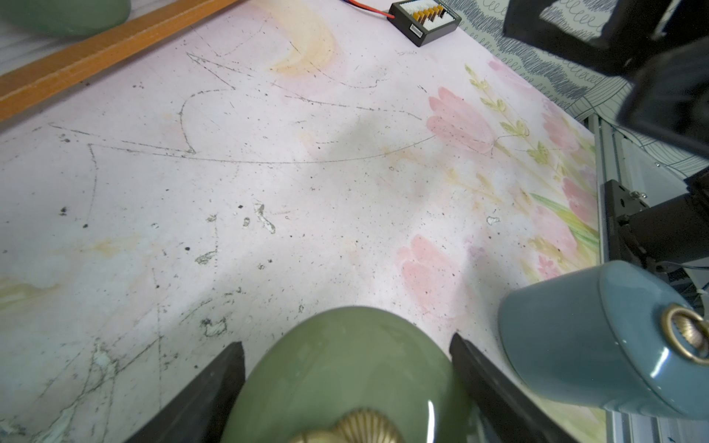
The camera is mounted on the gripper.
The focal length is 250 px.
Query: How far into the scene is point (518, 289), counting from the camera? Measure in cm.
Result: 20.5 cm or so.
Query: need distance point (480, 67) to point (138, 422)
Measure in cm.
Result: 53.2 cm or so.
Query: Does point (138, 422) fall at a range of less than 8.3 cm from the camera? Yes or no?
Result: no
